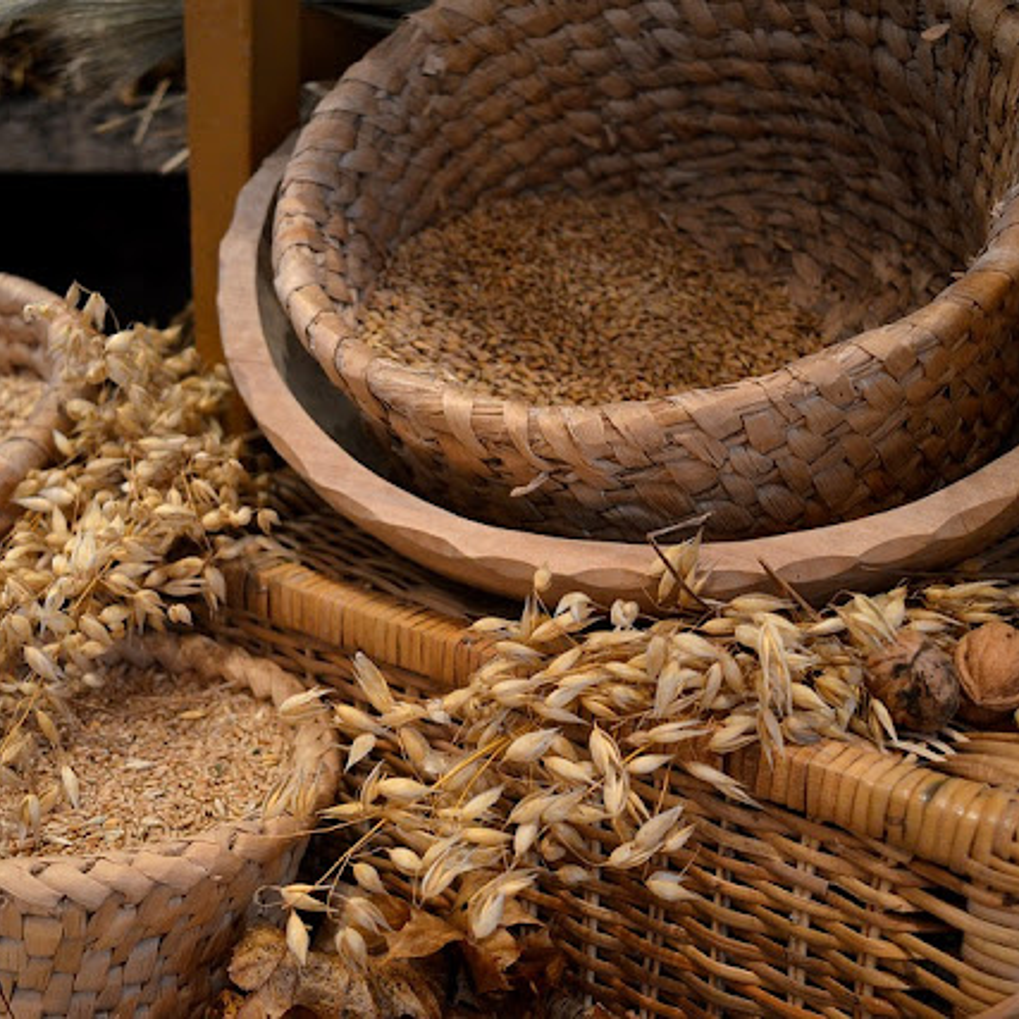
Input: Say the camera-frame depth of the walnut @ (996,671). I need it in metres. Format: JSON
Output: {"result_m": 0.808}
